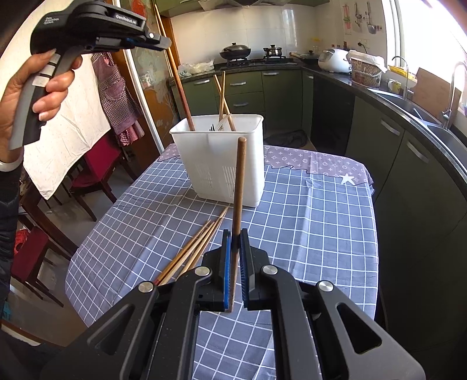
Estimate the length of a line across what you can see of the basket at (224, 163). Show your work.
Real size ≈ 16.2 cm
Edge pixels: (216, 114), (218, 201)
Size in the image = √((218 - 216)² + (201 - 114)²) = 87 px
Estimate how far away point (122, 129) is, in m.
1.101
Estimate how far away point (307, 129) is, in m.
1.651
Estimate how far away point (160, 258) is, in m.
0.285
